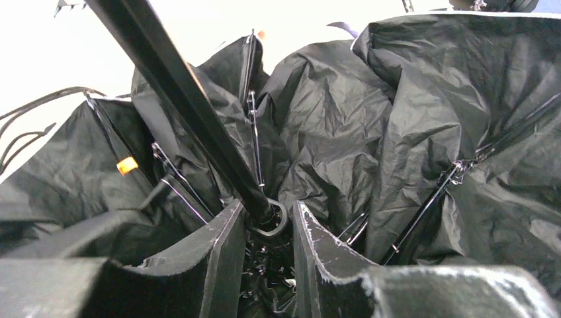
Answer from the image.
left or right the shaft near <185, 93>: left
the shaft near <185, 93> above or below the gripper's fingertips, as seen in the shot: above
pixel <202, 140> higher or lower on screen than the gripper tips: higher
